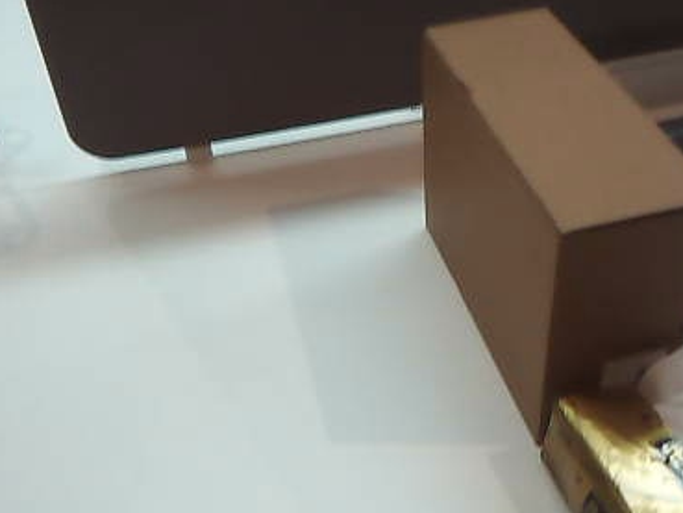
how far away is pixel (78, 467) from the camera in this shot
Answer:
around 52.3 cm
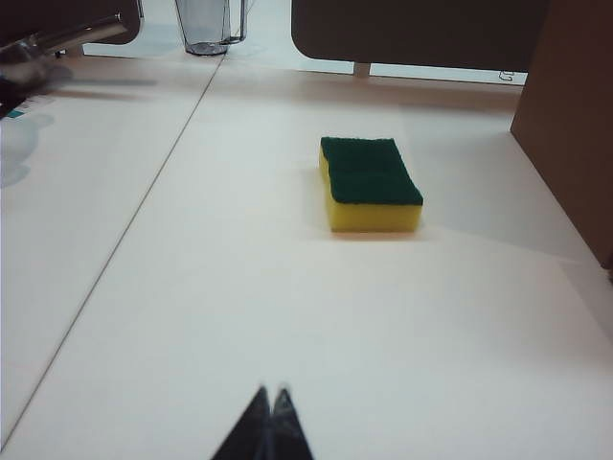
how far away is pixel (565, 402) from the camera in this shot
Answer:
around 23.3 cm
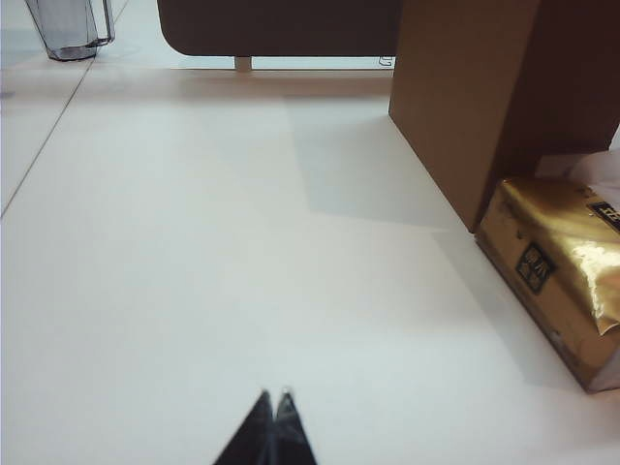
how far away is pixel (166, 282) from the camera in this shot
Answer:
around 28.9 cm
